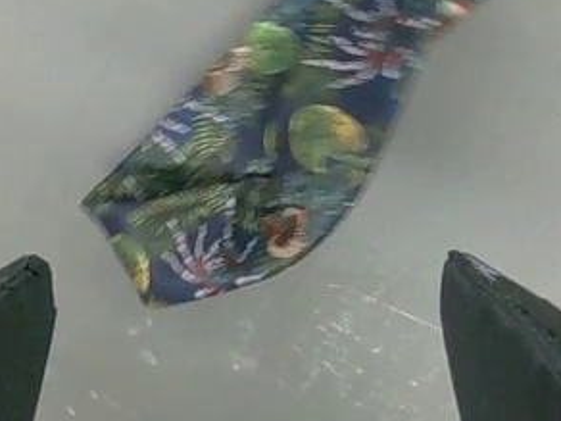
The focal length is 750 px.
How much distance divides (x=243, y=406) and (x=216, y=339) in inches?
1.00

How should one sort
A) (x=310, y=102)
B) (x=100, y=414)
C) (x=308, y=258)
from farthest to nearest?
(x=100, y=414), (x=308, y=258), (x=310, y=102)

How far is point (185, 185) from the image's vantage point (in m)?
0.233

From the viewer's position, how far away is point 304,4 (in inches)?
8.76

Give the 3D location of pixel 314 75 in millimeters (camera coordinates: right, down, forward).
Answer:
(10, -40, 220)

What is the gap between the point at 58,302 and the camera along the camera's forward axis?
0.268 meters

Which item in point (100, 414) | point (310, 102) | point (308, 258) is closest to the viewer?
point (310, 102)

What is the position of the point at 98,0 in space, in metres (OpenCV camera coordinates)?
(-0.060, -0.069, 0.242)

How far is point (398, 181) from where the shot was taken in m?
0.236

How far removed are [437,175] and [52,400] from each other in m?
0.162

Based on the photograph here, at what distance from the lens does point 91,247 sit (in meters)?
0.261

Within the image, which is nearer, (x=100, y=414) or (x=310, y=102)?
(x=310, y=102)

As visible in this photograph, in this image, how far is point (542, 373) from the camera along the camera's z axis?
99mm

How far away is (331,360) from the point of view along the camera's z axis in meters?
0.252

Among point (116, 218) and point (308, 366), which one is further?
point (308, 366)

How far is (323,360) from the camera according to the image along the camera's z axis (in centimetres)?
25.3

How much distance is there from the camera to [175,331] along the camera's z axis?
0.857 feet

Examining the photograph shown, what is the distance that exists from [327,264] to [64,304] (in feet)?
0.318

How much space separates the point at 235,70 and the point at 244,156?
0.092 ft

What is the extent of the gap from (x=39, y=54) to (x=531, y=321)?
0.647 feet

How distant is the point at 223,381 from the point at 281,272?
45 mm

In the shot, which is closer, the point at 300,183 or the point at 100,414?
the point at 300,183

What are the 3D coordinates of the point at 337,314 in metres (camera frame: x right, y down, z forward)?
(0.018, 0.034, 0.248)
